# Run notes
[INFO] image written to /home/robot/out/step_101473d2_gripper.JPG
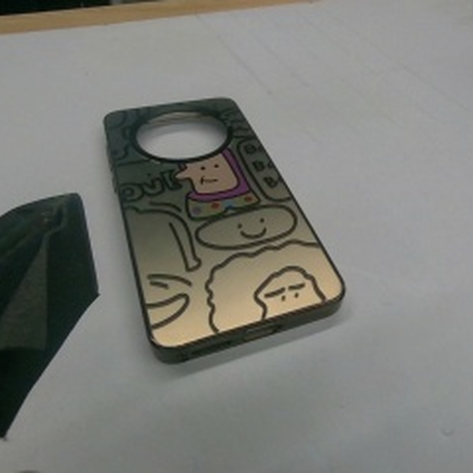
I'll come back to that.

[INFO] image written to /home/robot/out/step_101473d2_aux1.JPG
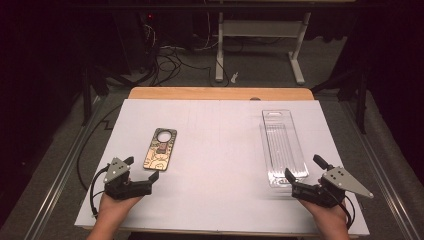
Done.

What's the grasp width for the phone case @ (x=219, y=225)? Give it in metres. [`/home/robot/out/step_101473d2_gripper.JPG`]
Around 0.078 m.

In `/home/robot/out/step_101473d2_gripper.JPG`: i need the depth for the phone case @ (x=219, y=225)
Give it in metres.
Around 0.193 m.

